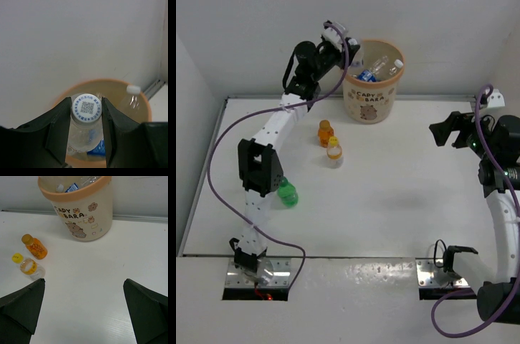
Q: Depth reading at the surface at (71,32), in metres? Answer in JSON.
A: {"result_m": 0.35}
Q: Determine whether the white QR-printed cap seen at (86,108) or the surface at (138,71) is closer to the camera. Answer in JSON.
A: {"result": "white QR-printed cap seen at (86,108)"}
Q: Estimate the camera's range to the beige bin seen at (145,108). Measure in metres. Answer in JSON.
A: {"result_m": 0.29}
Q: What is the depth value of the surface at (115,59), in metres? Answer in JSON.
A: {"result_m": 0.48}
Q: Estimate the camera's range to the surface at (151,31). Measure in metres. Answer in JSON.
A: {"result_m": 0.56}
